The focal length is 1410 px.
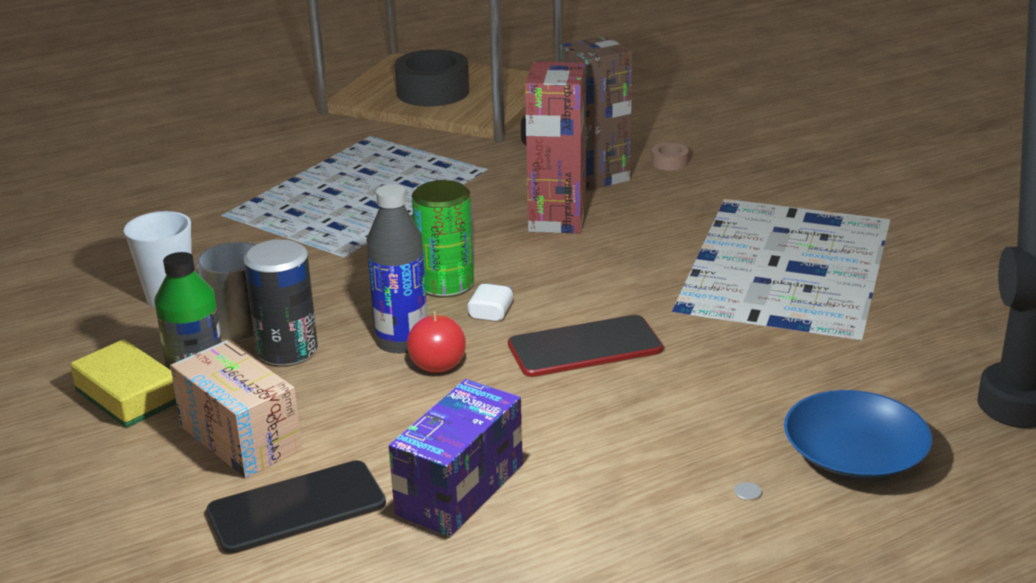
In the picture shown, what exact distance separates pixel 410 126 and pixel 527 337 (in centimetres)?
62.4

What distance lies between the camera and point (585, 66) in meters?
1.71

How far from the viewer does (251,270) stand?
144.5cm

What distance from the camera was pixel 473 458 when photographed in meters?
1.25

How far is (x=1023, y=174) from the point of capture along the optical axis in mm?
1307

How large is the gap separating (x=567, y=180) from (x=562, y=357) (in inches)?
12.00

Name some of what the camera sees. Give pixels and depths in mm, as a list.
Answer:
- cup [155,245]: 1558 mm

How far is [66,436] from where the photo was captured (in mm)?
1397

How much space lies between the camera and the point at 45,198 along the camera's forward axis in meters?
1.87

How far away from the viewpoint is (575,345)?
4.939ft

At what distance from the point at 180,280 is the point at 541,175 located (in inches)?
19.41

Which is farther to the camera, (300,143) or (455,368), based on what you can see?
(300,143)

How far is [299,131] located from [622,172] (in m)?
0.50

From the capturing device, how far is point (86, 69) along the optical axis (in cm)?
228.0

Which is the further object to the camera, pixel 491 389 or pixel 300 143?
pixel 300 143

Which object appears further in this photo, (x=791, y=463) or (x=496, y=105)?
(x=496, y=105)

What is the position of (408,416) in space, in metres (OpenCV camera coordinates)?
(-0.110, 0.125, 1.414)

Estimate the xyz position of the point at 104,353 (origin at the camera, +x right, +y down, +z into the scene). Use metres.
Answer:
(-0.431, 0.064, 1.465)
